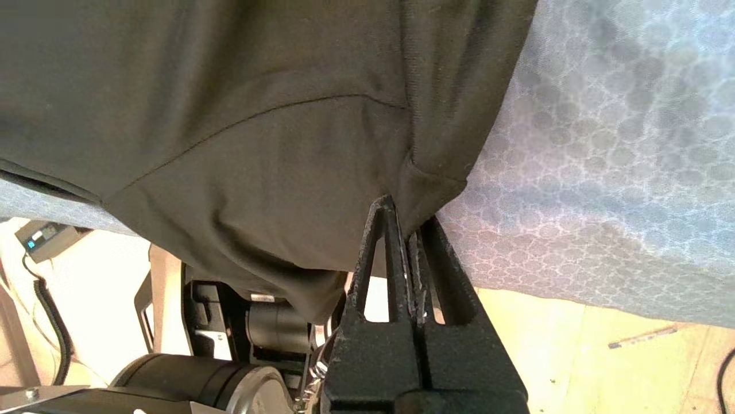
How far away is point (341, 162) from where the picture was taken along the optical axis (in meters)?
0.121

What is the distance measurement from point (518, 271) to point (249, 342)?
0.632 metres

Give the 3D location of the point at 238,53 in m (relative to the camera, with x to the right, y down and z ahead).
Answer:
(-0.040, -0.048, 0.114)

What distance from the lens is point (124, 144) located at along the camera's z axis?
138 mm

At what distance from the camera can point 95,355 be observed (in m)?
1.040

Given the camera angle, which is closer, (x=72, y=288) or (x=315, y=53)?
(x=315, y=53)

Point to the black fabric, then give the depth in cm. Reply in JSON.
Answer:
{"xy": [230, 115], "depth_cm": 12.5}

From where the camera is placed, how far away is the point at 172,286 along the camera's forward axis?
61.3 centimetres

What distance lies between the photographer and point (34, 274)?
99.3cm

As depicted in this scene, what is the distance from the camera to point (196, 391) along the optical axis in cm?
39.2

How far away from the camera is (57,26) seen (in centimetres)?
12.3

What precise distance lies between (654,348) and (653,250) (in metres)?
0.709

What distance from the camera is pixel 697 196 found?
10.5 cm

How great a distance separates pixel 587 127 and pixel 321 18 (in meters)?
0.082

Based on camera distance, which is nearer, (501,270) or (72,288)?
(501,270)

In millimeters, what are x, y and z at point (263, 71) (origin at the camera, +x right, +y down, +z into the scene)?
(-33, -43, 116)

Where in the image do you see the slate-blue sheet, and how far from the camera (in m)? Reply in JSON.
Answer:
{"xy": [603, 172], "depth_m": 0.110}

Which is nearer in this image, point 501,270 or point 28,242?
point 501,270

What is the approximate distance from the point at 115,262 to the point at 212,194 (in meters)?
0.985
